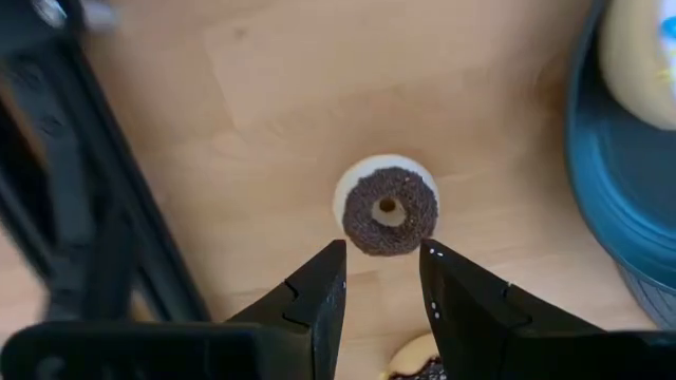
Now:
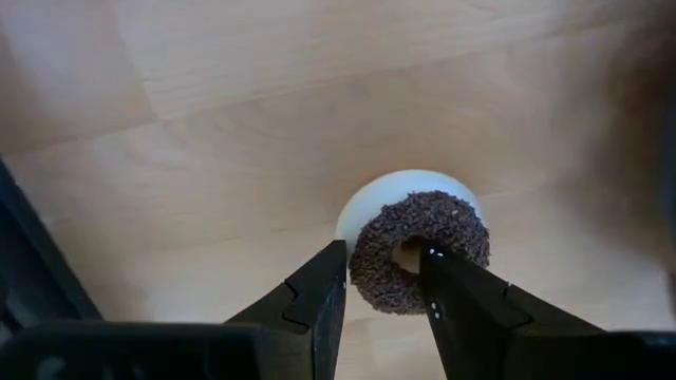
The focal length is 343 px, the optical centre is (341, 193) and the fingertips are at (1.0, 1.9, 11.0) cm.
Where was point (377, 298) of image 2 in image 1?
[363, 243]
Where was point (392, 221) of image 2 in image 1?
[365, 187]
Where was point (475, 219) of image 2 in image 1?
[422, 184]
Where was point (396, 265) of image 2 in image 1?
[375, 221]
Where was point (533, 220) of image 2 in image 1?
[485, 193]
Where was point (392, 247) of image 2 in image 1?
[369, 206]
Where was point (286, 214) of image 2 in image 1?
[313, 192]
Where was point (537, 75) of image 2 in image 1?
[486, 90]
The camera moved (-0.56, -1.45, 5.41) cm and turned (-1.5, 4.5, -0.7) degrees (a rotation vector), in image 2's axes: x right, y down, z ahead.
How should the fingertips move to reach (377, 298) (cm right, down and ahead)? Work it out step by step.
Same point in image 1: (363, 243)
Lens distortion: small
With the camera's turn undone = (363, 243) rotated by (1.5, -4.5, 0.7) degrees = (335, 234)
Shift in y = 234 - 298 = -64 px
Pixels from centre = 234 - 193 = 41 px
Depth = (focal length * move down - pixels from centre * move ahead) / shift = (343 * (-1.45) - 41 * 5.41) / (-64) = (-497.35 - 221.81) / (-64) = -719.16 / (-64) = 11.2 cm
Right of the camera = (x - centre x) * depth / focal length = (377 - 341) * 11.2 / 343 = 1.2 cm
Down from the camera = (y - centre y) * depth / focal length = (298 - 193) * 11.2 / 343 = 3.4 cm
Offset = (right, down, depth) - fingertips = (1.2, 3.4, 11.2) - (1.0, 1.9, 11.0) = (0.2, 1.5, 0.2) cm
If I closed now, would that point be between the fingertips? maybe
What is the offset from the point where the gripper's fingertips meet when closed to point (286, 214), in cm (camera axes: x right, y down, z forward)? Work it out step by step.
Same point in image 1: (313, 192)
Lens distortion: small
With the camera's turn undone = (313, 192) rotated by (1.5, -4.5, 0.7) degrees = (286, 182)
Shift in y = 182 - 214 = -32 px
Pixels from centre = 182 - 193 = -11 px
Depth = (focal length * move down - pixels from centre * move ahead) / shift = (343 * (-1.45) - (-11) * 5.41) / (-32) = (-497.35 - (-59.51)) / (-32) = -437.84 / (-32) = 13.7 cm
Right of the camera = (x - centre x) * depth / focal length = (286 - 341) * 13.7 / 343 = -2.2 cm
Down from the camera = (y - centre y) * depth / focal length = (214 - 193) * 13.7 / 343 = 0.8 cm
Offset = (right, down, depth) - fingertips = (-2.2, 0.8, 13.7) - (1.0, 1.9, 11.0) = (-3.2, -1.1, 2.7) cm
If I closed now, would that point be between the fingertips? no
